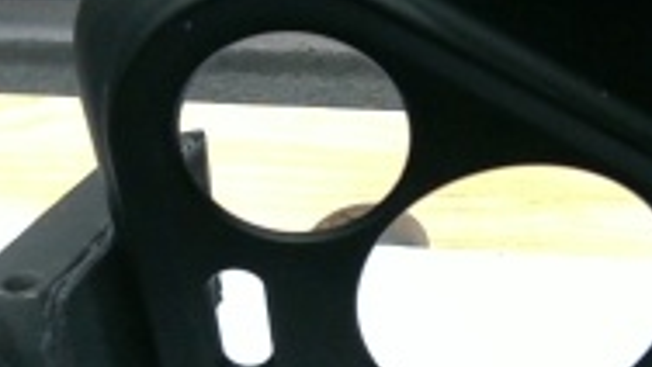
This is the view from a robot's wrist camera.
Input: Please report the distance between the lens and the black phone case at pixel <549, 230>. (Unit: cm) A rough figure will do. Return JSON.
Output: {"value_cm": 28}
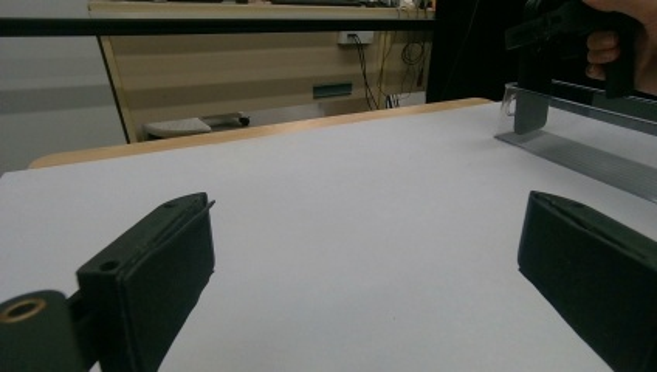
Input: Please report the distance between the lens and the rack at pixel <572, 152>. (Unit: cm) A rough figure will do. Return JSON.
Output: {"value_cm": 39}
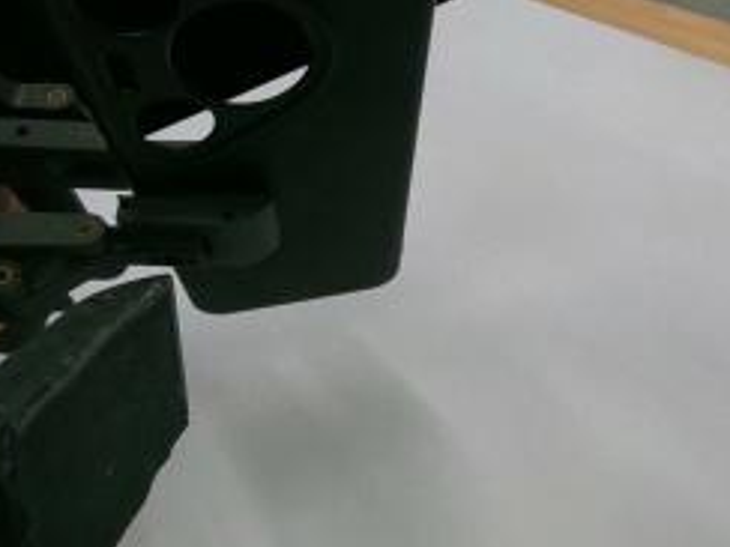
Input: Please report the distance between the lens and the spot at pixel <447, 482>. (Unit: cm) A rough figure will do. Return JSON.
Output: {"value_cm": 25}
